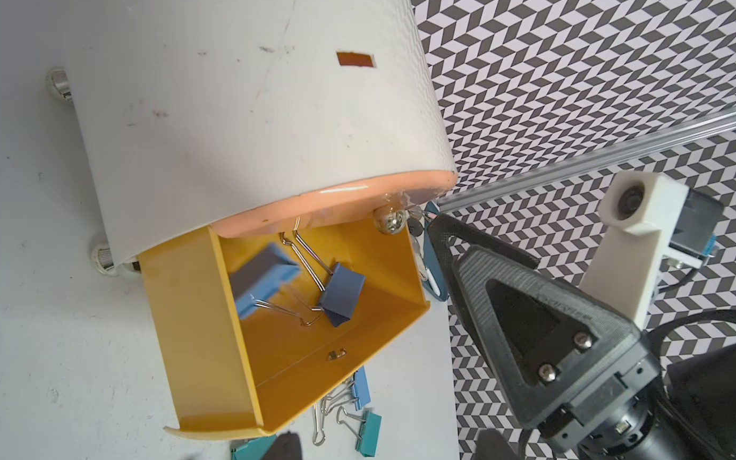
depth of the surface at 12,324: 23 cm.
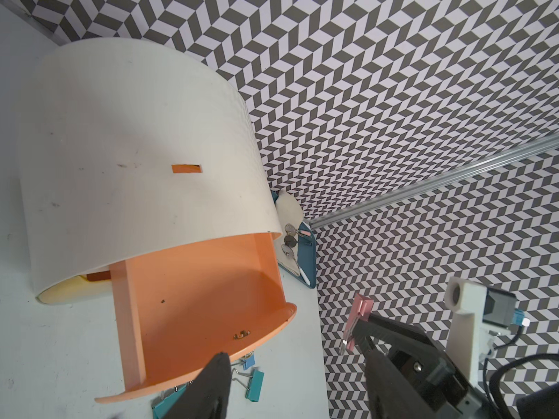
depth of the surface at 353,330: 23 cm.
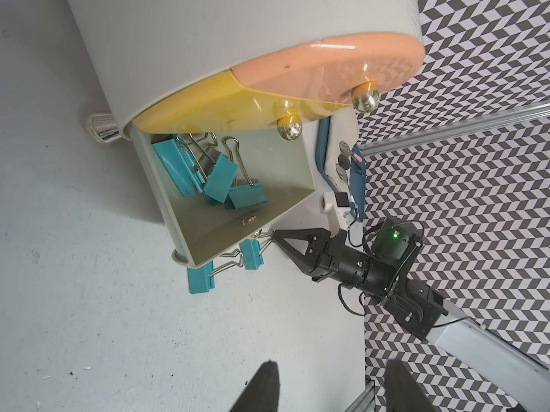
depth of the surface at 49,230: 22 cm.
